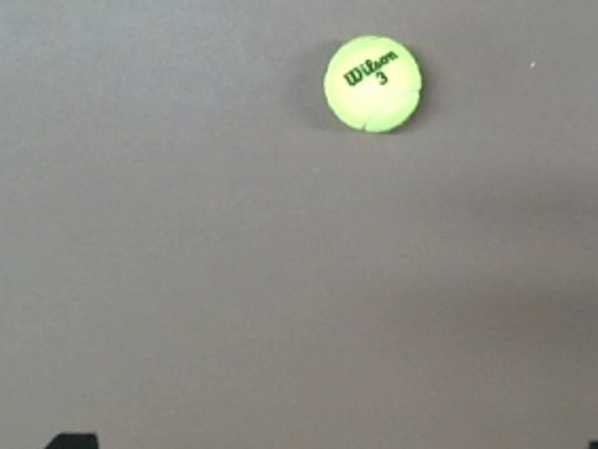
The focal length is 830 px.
Tell me which of the ball at pixel column 371, row 86 and the spot at column 54, row 305 is more distant from the lens.

The spot at column 54, row 305.

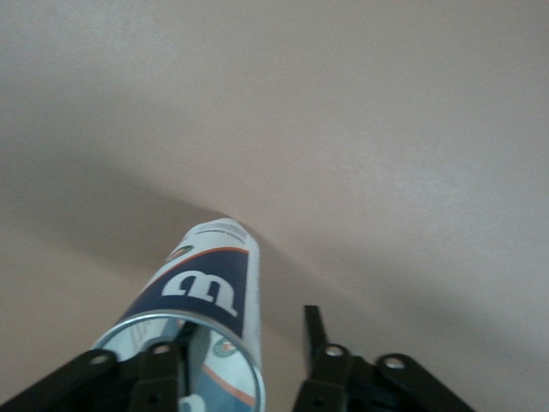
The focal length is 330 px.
Tell me which of the spot at column 209, row 178 and the tennis can at pixel column 206, row 297 is more distant from the lens.

The spot at column 209, row 178.

